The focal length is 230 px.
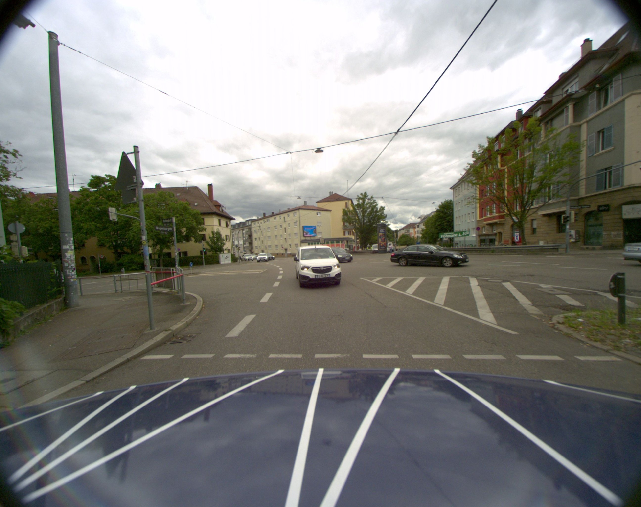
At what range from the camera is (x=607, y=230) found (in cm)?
1809

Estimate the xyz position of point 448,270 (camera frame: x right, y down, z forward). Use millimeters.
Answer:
(7425, 850, 13216)

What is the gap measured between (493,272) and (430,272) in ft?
9.52

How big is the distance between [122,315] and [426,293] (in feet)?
32.1

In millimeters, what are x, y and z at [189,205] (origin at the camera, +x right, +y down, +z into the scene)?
(-20146, -7600, 34263)

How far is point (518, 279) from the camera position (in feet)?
31.3

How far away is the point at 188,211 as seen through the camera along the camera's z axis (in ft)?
106

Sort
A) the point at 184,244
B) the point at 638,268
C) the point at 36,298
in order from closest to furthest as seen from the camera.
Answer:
the point at 36,298
the point at 638,268
the point at 184,244

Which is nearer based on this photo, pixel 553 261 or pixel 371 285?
pixel 371 285

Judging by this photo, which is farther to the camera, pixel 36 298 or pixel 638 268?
pixel 638 268

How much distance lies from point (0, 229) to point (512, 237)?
1780 inches

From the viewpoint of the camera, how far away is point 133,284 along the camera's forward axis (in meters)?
18.0

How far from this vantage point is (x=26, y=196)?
47.3 ft

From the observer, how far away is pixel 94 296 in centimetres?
1233

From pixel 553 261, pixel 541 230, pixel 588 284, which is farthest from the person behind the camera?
pixel 541 230

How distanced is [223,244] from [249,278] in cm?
2587

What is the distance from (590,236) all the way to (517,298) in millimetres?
23396

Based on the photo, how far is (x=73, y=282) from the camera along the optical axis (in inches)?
307

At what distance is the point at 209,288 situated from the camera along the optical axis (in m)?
12.0

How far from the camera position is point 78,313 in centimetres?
750

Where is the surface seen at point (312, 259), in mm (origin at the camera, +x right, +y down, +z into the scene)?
(-490, 166, 11541)

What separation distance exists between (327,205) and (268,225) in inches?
824

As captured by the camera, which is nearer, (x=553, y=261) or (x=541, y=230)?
(x=553, y=261)
